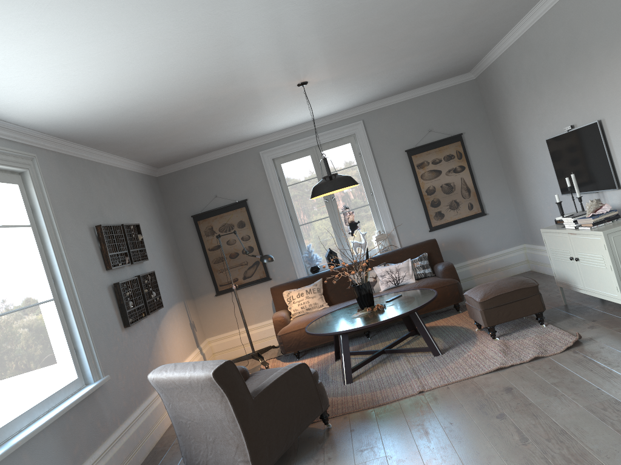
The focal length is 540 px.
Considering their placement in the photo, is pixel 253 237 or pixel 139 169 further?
pixel 253 237

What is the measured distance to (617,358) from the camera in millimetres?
3558

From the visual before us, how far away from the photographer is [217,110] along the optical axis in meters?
5.14

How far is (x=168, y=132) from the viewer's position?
5406 mm

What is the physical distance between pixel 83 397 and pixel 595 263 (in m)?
3.93

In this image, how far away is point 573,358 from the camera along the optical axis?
3.77m

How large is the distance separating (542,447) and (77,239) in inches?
146

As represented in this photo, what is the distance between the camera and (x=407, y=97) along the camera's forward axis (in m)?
7.14

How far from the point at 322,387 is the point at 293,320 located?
2378 mm

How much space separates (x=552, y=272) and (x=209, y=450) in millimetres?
4689

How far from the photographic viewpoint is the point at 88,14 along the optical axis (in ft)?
8.64

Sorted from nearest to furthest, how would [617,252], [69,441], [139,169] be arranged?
[69,441] → [617,252] → [139,169]

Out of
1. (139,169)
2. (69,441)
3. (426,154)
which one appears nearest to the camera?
(69,441)

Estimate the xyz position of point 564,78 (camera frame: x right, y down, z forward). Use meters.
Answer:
(2.31, -1.37, 4.90)

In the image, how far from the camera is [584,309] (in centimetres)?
480

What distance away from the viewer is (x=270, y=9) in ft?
10.6

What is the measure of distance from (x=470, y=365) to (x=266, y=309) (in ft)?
11.7

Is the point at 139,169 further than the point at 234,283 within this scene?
No

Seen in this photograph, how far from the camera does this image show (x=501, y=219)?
7.16 m

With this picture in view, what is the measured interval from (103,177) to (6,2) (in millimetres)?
3223

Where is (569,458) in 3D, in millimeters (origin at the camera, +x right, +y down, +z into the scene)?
(1244, 1104, 2587)

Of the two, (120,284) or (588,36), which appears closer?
(588,36)

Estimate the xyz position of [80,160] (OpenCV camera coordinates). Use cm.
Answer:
(-213, -63, 498)
